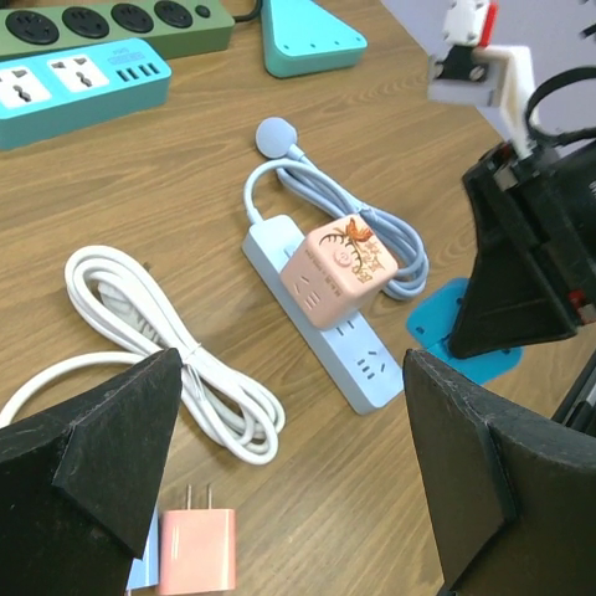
**Teleop check — nudging the hand 0.1 m forward, would it still be short of the pale blue power strip at [27, 99]? (yes/no)**
Yes

**Give me the side offset to the pale blue power strip at [27, 99], measured from the fingertips. I need it in metres.**
It's 0.198 m left.

